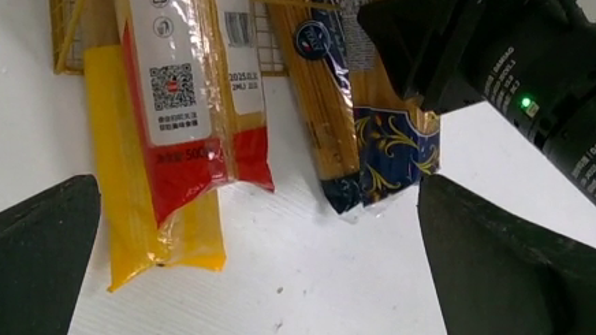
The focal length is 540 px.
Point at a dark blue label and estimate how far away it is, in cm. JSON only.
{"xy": [398, 153], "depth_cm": 36.3}
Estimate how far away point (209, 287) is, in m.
0.383
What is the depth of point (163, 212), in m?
0.293
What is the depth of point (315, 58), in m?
0.421
